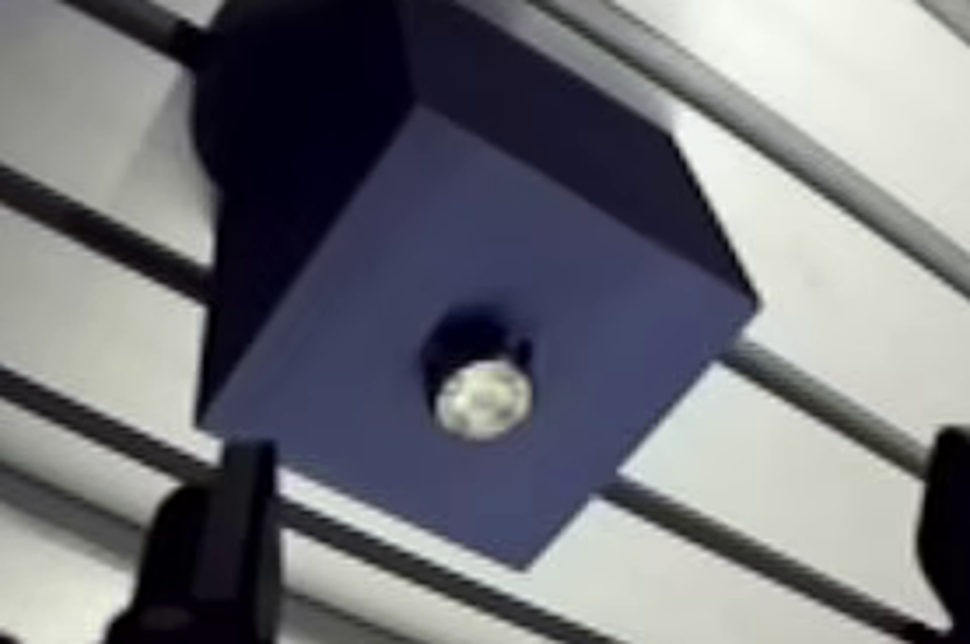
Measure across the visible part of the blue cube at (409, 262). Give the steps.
Real size ≈ 11.1 cm
Opposite edges: (199, 141), (668, 412)
Size in the image = √((668 − 199)² + (412 − 141)²) = 542 px
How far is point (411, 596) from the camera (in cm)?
36.6
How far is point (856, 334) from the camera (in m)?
0.324
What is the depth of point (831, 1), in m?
0.275
